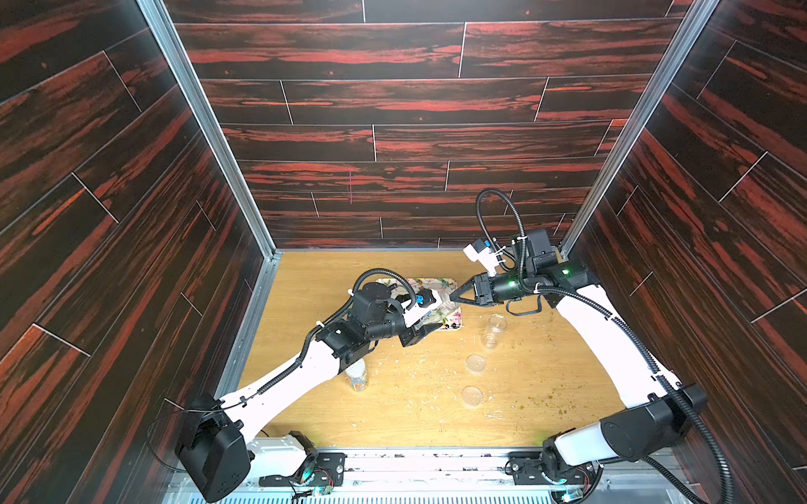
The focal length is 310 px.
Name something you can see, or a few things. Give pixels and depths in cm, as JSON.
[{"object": "clear plastic jar lid", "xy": [476, 364], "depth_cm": 92.4}, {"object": "aluminium base rail", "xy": [390, 476], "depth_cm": 75.0}]
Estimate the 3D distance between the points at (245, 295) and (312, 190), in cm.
44.1
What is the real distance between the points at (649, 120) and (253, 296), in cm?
135.1
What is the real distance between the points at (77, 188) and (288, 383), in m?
0.502
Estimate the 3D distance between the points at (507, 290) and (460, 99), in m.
0.531
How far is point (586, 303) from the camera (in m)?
0.480
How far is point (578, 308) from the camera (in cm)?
47.8
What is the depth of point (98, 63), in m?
0.564
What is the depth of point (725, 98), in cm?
64.0
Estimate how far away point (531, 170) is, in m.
0.979
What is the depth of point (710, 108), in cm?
66.6
